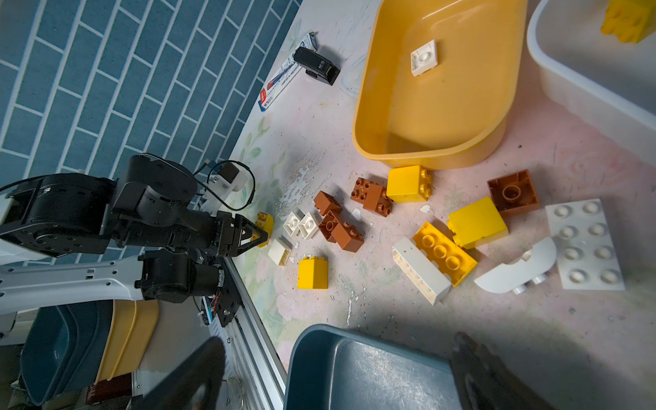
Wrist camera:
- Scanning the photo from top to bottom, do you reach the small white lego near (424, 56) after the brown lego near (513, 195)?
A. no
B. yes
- A.
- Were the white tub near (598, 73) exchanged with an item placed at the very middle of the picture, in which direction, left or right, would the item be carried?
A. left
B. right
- B.
